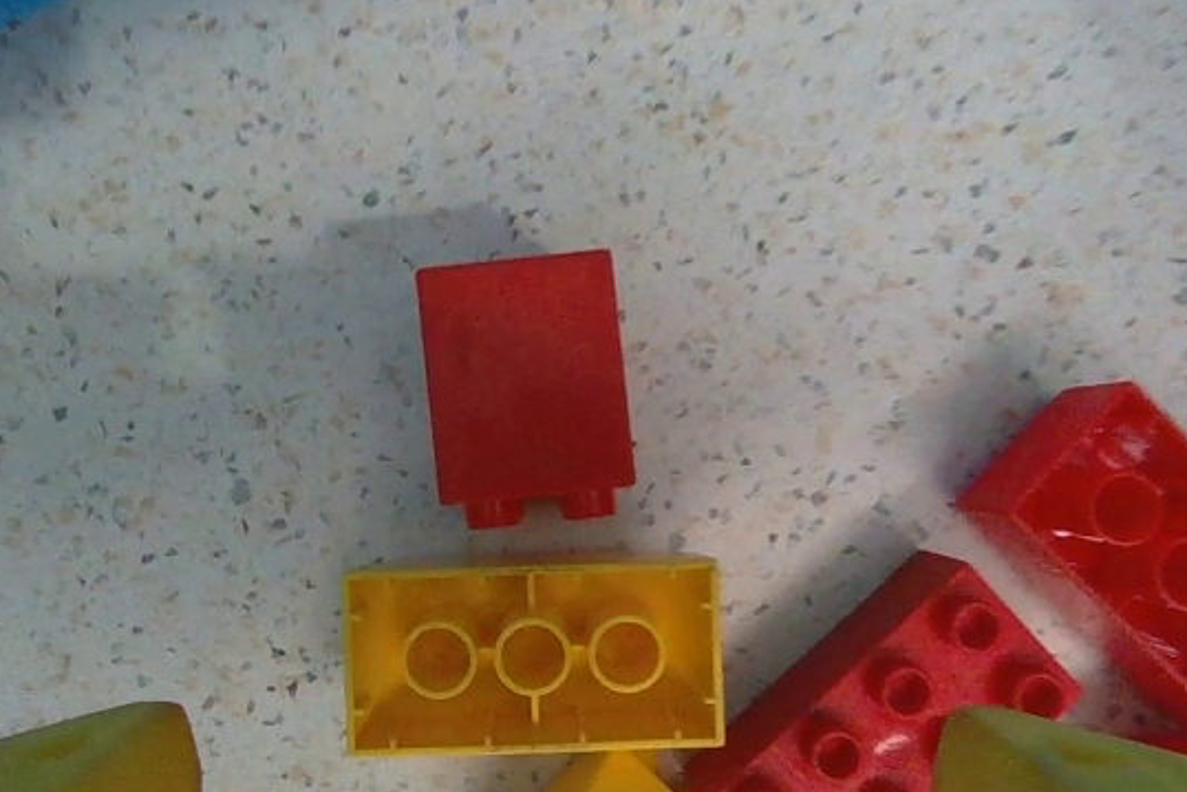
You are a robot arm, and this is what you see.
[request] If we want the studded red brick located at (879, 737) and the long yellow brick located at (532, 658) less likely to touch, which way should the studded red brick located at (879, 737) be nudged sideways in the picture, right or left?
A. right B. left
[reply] A
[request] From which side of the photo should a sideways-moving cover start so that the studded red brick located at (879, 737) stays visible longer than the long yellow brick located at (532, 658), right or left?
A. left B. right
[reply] A
